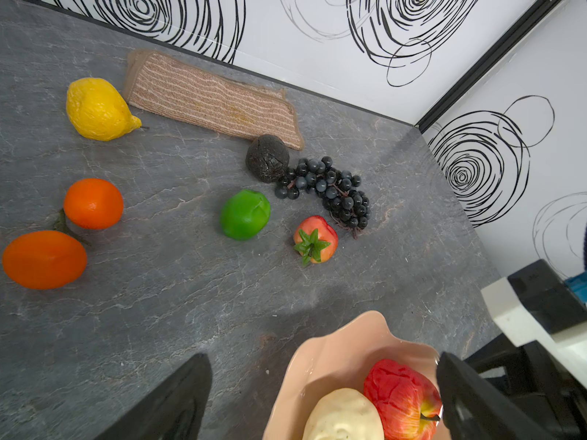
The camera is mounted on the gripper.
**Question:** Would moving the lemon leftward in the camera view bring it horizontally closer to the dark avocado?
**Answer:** no

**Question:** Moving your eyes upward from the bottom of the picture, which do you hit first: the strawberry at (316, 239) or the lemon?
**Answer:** the strawberry

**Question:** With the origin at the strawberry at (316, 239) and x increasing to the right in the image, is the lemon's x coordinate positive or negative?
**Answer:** negative

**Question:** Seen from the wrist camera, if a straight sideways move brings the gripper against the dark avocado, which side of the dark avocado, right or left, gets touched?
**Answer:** right

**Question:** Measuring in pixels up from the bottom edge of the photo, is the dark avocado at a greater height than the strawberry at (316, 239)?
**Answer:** yes

